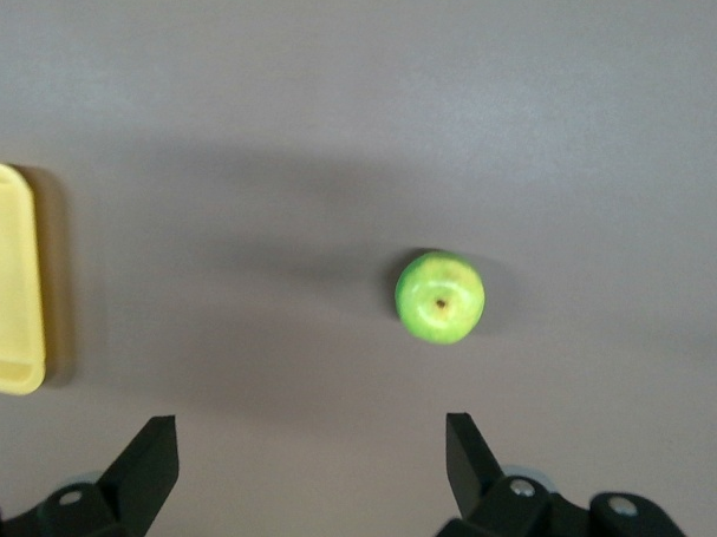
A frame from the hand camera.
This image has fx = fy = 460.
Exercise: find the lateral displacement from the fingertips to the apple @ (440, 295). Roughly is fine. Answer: Right 10 centimetres.
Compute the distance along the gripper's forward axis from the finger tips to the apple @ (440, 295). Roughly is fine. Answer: 22 centimetres.
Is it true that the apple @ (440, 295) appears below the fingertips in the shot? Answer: No.
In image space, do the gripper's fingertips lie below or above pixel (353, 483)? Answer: Above.
